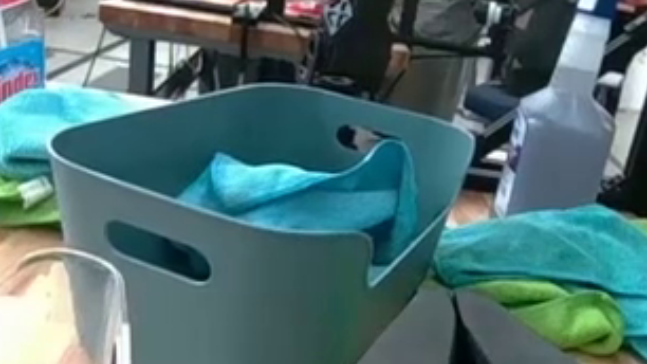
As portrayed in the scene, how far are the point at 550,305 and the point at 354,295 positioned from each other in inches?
7.20

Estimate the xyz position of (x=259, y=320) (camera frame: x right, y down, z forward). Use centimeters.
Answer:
(-3.2, 7.0, 34.8)

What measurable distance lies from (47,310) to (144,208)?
0.141 m

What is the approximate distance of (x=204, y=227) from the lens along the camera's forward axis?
13.45 inches

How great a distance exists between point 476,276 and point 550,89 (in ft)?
0.710

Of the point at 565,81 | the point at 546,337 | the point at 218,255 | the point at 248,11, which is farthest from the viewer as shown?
the point at 248,11

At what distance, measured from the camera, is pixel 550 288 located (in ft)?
1.611

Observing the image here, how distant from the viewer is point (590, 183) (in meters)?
0.622

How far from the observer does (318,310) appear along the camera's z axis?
0.354 meters

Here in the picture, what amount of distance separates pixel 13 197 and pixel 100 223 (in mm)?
195

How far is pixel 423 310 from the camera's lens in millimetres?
93

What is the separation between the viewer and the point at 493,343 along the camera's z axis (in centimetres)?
8.1

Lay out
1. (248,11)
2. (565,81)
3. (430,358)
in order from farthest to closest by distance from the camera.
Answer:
1. (248,11)
2. (565,81)
3. (430,358)

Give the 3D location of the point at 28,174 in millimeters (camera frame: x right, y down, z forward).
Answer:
(-225, -5, 551)

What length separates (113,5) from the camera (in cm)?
175.3

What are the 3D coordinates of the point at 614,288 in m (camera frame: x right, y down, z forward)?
(0.225, 0.083, 0.506)

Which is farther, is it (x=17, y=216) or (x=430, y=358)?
(x=17, y=216)

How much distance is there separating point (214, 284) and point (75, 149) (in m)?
0.134

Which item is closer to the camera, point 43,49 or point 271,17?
point 43,49

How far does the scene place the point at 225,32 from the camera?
1.736 m

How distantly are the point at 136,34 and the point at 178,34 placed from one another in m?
0.107

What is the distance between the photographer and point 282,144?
61.3cm

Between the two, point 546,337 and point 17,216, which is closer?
point 546,337
